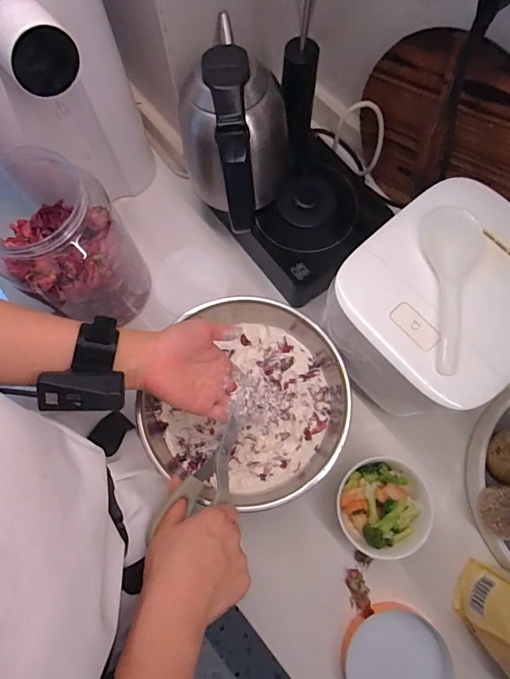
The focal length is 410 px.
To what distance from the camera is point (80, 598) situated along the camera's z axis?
24.1cm

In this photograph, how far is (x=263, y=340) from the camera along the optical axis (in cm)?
58.1

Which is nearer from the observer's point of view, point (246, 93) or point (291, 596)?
point (246, 93)

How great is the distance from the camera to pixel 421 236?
1.461ft

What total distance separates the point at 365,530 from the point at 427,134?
52.9 cm

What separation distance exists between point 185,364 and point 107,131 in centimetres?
39.9

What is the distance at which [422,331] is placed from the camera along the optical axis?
0.421 metres

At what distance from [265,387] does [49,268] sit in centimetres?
30.6

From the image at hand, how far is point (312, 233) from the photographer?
0.657 meters

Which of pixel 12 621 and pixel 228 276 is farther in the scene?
pixel 228 276

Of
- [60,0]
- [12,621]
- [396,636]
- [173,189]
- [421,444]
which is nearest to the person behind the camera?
[12,621]

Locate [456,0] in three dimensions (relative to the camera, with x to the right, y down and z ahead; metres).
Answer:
(0.264, -0.444, 0.537)

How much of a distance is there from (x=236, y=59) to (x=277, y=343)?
0.344 meters

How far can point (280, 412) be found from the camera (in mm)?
557

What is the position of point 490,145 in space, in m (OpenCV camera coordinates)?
(0.292, -0.240, 0.508)

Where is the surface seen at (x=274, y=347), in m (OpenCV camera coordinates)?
(0.028, 0.011, 0.579)

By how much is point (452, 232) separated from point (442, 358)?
139 millimetres

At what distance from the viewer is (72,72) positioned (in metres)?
0.407

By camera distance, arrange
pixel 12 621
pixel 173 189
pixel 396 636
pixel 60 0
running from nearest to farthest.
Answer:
pixel 12 621 → pixel 60 0 → pixel 396 636 → pixel 173 189

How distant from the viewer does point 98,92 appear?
551 mm

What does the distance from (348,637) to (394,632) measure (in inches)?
2.22

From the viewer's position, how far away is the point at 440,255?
17.28 inches

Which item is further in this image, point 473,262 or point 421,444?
point 421,444
